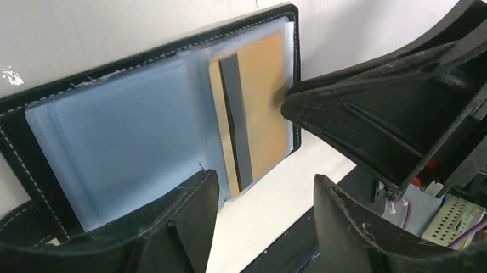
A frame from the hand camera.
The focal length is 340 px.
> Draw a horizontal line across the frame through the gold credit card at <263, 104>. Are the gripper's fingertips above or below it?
Below
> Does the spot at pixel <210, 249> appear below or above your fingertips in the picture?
Below
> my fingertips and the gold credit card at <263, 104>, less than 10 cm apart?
Yes
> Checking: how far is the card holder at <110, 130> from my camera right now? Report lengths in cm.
14.0 cm
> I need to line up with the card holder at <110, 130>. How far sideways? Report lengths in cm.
6.4 cm left
